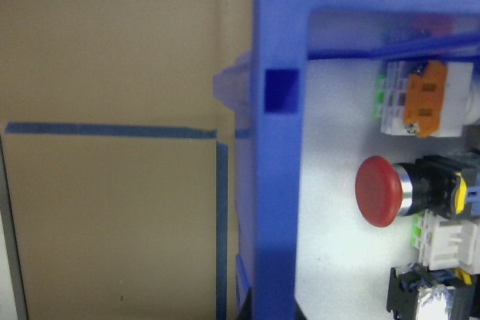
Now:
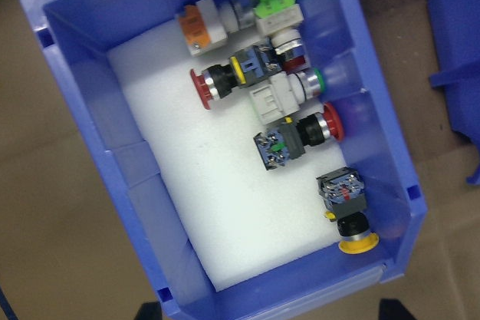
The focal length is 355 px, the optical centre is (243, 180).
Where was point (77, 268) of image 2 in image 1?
[40, 21]
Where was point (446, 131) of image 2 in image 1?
out of view
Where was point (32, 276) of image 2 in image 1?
out of view
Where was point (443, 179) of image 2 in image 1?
out of view
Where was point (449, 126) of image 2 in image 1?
out of view
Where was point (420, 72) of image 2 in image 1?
out of view
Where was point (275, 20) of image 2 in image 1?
out of view
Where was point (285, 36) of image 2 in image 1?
out of view
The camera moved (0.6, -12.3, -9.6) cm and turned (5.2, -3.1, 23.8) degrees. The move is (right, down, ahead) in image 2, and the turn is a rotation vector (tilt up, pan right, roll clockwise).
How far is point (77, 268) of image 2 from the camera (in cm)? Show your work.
Match in image 1: (40, 21)
Lens distortion: small
With the camera's turn undone = (40, 21) rotated by (-5.2, 3.1, -23.8) degrees = (31, 147)
Shift in y = 147 - 268 = -121 px
Pixels from centre = 147 - 180 = -33 px
Depth = (focal length * move down - pixels from centre * move ahead) / shift = (355 * (-12.3) - (-33) * (-9.6)) / (-121) = (-4366.5 - 316.8) / (-121) = -4683.3 / (-121) = 38.7 cm
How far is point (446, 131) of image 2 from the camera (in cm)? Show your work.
Match in image 1: out of view, so can't triangulate
Depth ≈ 36.5 cm
